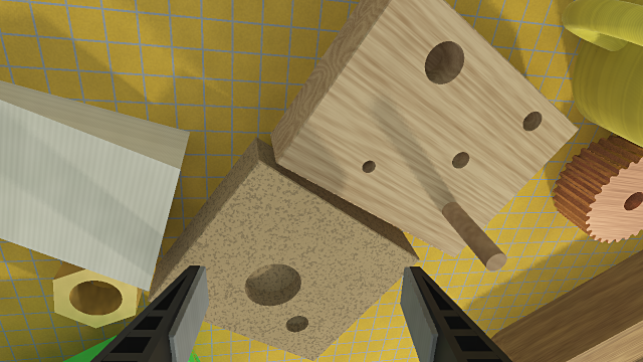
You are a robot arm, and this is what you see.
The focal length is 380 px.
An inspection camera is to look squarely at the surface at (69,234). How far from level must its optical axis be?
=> 73°
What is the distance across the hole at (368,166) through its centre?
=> 5 millimeters
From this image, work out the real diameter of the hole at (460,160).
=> 8 millimeters
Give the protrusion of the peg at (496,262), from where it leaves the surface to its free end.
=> 35 millimeters
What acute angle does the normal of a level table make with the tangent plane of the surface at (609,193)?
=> 90°
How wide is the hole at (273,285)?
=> 26 millimeters
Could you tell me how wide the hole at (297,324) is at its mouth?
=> 12 millimeters
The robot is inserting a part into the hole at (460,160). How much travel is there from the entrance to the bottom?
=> 6 millimeters
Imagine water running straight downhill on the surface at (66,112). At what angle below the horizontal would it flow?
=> 90°
